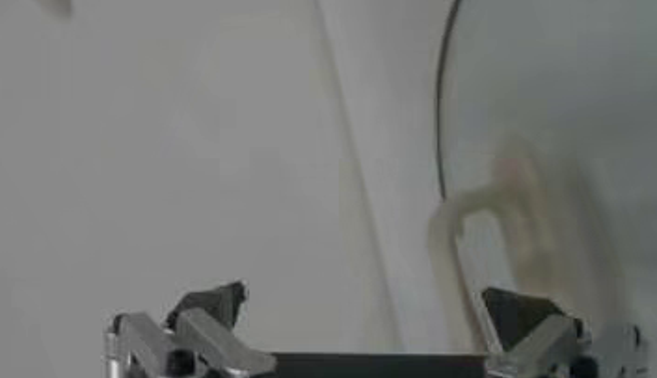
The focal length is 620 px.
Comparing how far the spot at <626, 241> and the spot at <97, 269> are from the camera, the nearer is the spot at <626, 241>.
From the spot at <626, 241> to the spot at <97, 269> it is 0.439 meters.
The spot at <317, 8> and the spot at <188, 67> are 0.128 meters apart.
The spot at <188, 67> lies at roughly 0.546 meters from the camera.
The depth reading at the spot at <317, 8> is 0.552 meters.
